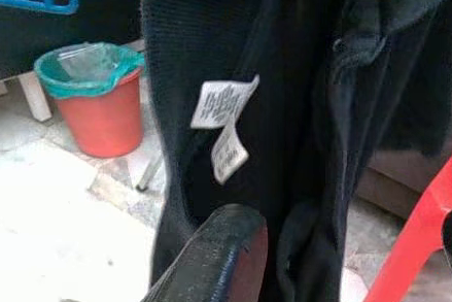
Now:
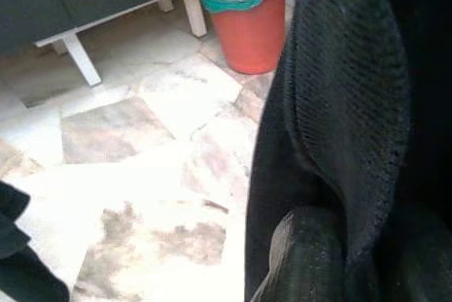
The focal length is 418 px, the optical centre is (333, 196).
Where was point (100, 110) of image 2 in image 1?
out of view
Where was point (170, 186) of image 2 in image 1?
[13, 287]
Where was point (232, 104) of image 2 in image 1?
[86, 190]
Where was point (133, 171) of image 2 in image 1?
out of view
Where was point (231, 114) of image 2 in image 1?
[86, 201]
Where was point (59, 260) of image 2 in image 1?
out of view
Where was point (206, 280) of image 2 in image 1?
out of view
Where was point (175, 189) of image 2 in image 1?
[20, 290]
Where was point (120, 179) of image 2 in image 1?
out of view
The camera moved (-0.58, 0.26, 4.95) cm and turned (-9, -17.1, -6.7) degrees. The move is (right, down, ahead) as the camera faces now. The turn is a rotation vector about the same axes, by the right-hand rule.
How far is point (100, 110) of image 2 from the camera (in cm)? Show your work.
Same point in image 1: out of view, so can't triangulate
Depth ≈ 118.4 cm
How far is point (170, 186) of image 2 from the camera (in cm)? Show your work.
Same point in image 1: (13, 287)
Lens distortion: too large to triangulate
Depth ≈ 100.9 cm
